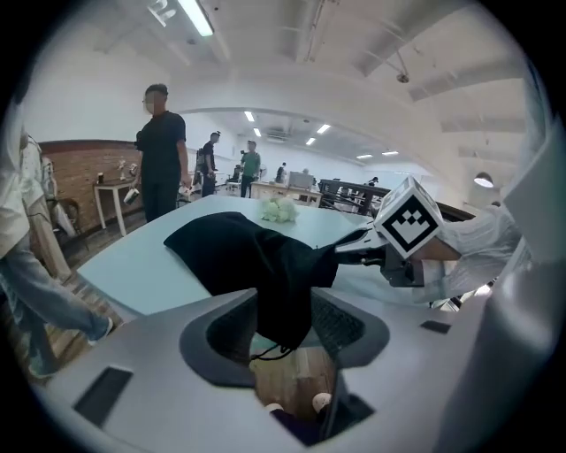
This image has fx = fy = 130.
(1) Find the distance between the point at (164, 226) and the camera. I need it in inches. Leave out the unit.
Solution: 13.1
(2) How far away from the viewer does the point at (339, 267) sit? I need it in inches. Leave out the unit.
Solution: 11.9
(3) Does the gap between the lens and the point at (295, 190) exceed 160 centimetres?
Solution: Yes.
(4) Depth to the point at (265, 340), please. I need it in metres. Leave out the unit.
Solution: 0.140
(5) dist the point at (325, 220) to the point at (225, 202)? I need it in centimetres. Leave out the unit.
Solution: 54.5
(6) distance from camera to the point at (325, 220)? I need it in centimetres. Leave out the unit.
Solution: 65.7
